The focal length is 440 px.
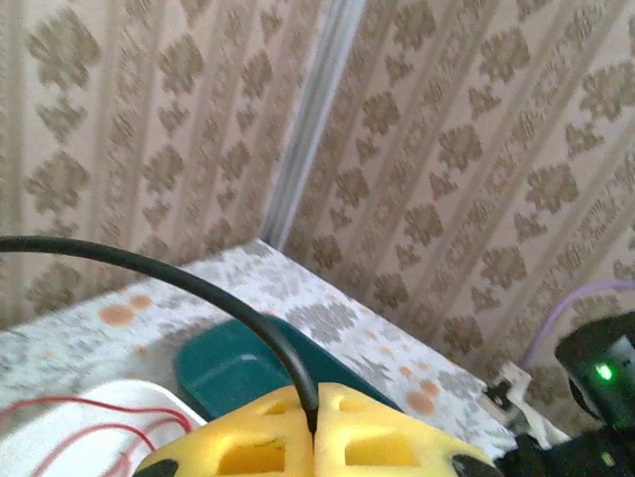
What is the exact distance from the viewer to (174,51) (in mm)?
497

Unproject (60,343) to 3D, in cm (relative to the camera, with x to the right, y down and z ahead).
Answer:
(-28.4, 11.6, 46.7)

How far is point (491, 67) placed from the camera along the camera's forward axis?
0.620m

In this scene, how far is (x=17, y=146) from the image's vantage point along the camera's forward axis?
1.311ft

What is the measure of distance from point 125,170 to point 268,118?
0.265 m

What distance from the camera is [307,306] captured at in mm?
686

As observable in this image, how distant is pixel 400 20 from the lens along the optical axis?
66.9cm

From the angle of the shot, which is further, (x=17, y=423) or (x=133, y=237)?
(x=133, y=237)

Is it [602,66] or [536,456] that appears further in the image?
[602,66]

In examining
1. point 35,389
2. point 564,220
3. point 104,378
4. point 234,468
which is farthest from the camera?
point 564,220

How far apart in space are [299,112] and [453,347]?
0.483 meters

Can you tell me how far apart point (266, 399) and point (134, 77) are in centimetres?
47.6

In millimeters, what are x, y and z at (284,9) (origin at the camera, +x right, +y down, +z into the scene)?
(-47, -319, 611)

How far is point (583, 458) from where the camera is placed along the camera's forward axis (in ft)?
1.060

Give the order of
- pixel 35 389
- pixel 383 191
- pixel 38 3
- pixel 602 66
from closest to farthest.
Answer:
pixel 38 3
pixel 35 389
pixel 602 66
pixel 383 191

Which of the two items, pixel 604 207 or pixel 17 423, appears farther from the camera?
pixel 604 207

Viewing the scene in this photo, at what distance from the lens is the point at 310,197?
82.2cm

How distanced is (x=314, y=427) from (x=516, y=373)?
1.250 ft

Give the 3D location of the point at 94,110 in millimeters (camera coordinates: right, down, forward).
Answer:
(-232, -133, 447)

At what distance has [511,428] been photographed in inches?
15.31

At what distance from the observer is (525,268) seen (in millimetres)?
652

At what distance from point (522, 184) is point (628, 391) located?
1.276 feet

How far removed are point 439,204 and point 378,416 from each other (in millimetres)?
655
